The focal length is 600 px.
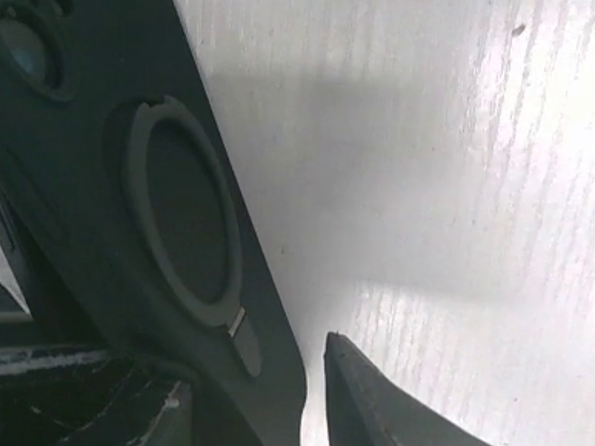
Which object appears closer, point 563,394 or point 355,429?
point 355,429

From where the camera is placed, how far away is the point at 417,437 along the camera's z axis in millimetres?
83

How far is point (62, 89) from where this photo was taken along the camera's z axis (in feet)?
0.362

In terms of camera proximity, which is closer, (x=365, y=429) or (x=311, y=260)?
(x=365, y=429)

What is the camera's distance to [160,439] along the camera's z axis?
0.276ft

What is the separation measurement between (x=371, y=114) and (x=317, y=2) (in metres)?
0.031

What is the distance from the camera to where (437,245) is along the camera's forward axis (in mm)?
170

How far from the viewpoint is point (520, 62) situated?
6.01 inches

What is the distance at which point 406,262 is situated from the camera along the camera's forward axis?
0.173 m

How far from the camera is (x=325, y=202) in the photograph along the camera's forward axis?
6.74 inches

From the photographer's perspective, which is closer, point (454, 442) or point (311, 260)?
point (454, 442)

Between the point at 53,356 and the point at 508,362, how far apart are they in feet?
0.419

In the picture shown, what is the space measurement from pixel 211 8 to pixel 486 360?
0.126 metres

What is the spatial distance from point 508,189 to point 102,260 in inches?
4.20

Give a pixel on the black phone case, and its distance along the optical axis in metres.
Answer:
(157, 208), 0.129 metres

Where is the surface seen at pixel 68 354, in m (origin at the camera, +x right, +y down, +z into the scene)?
(-0.046, 0.026, 0.116)

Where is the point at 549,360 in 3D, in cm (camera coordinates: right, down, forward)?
(7.3, 4.0, 17.4)

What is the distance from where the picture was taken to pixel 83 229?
107 mm
